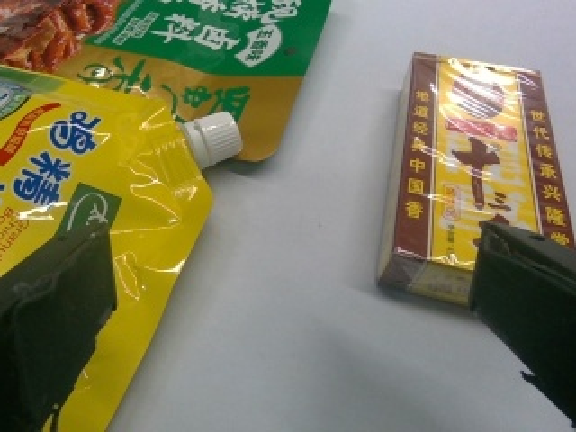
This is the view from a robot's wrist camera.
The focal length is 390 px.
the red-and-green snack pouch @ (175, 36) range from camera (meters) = 0.225
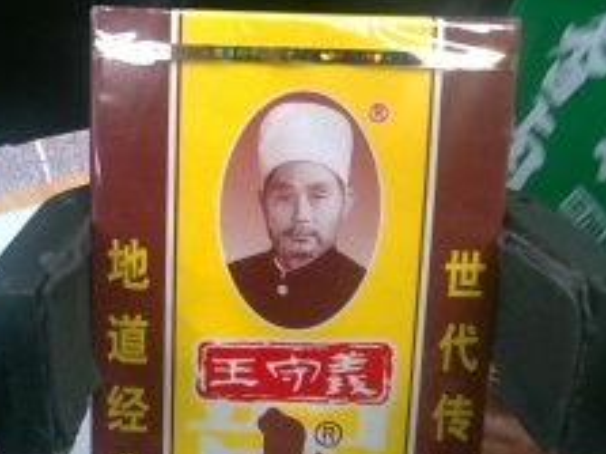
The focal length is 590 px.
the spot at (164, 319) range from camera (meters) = 0.084
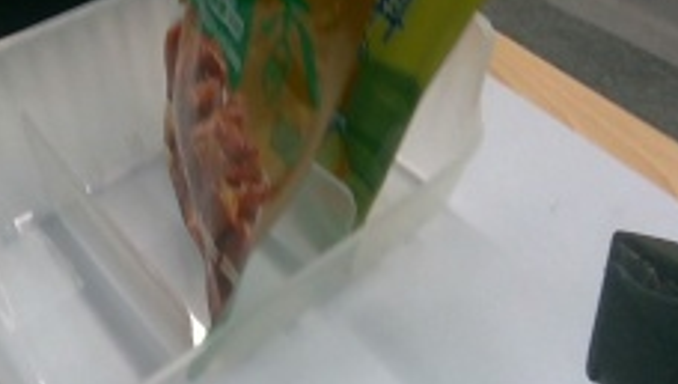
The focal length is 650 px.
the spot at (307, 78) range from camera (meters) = 0.188
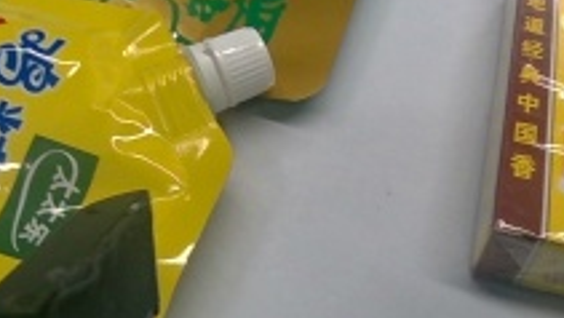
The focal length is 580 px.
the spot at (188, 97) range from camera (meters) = 0.166
